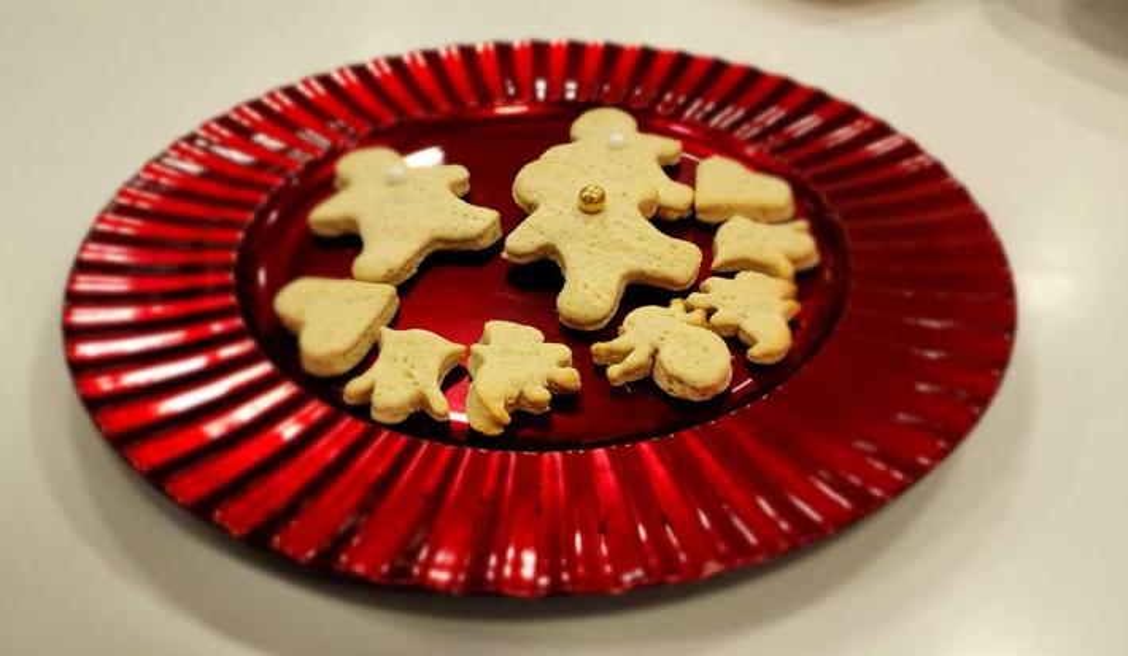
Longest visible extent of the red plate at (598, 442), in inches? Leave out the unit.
12.5
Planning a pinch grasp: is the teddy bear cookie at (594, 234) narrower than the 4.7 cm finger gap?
nope
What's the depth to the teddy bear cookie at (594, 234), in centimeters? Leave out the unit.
54.1
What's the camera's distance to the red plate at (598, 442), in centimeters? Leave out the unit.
48.2
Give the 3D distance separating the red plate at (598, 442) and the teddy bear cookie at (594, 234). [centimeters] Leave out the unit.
9.3
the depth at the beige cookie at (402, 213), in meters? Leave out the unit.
0.551
